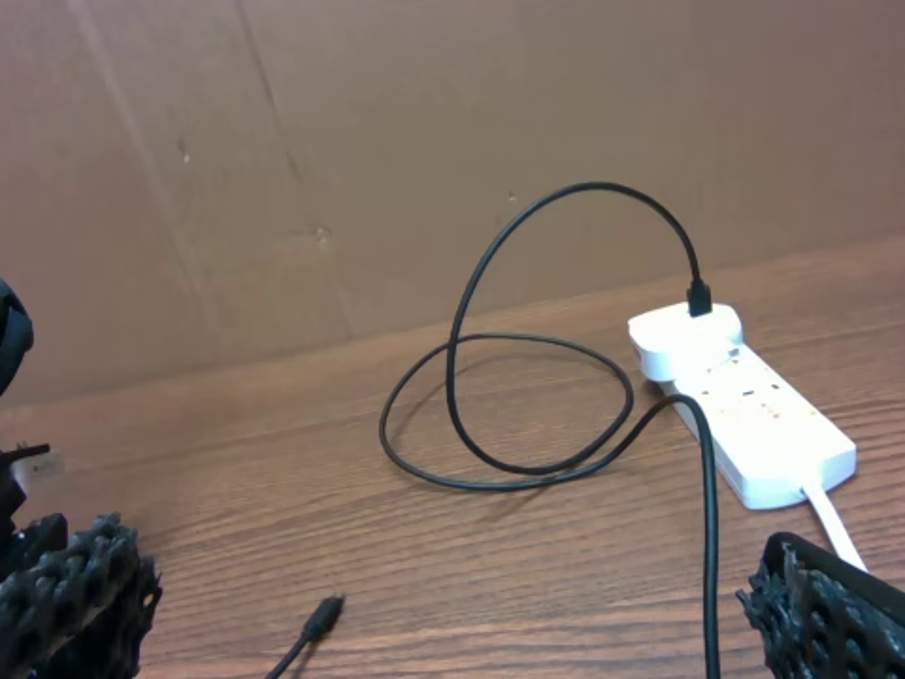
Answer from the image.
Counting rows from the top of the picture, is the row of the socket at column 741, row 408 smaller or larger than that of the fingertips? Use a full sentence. The row number is smaller for the socket at column 741, row 408.
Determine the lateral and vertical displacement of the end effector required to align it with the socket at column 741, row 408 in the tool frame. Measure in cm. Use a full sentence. Aligning the claw with the socket at column 741, row 408 in the tool frame takes 16.1 cm to the right and 11.4 cm down.
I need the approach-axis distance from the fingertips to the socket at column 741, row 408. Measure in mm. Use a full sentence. The axial distance from the jaws to the socket at column 741, row 408 is 235 mm.
